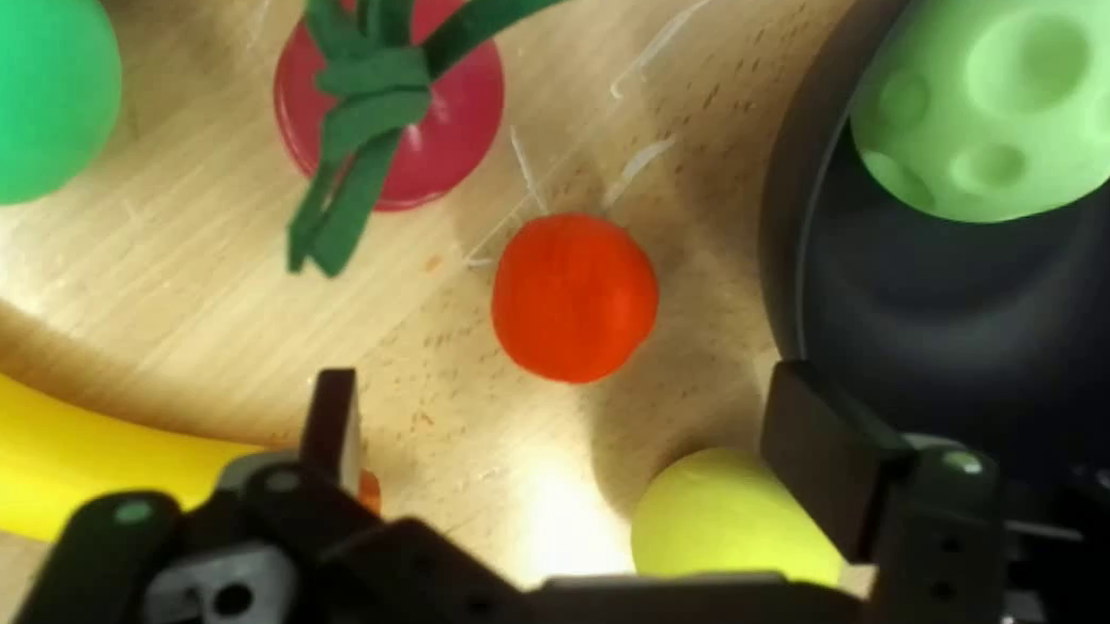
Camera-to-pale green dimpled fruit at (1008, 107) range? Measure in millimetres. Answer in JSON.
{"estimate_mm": 169}
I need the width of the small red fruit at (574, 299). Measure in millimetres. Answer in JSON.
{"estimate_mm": 39}
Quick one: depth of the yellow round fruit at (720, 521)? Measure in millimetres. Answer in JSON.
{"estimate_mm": 219}
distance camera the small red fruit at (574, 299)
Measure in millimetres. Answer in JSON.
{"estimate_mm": 175}
